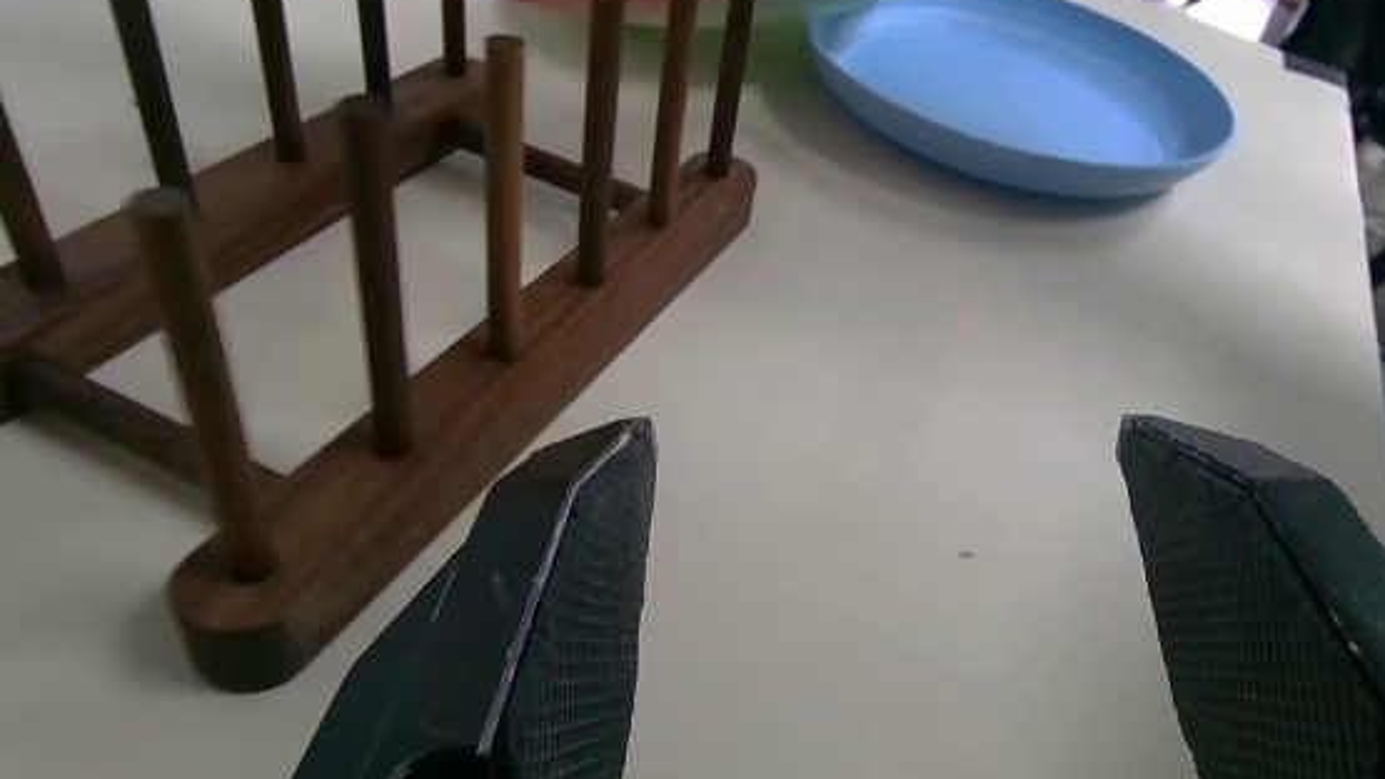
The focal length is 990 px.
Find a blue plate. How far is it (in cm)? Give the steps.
Pixel: (1024, 88)
Edges: (809, 31), (1223, 144)
Apparent size = √((1223 - 809)² + (144 - 31)²) = 429 px
Real size ≈ 18.3 cm
Depth = focal length × real size / apparent size = 990 × 18.3 / 429 = 42.2 cm
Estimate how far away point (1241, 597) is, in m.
0.078
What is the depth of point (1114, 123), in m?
0.451
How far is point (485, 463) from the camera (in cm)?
22.4
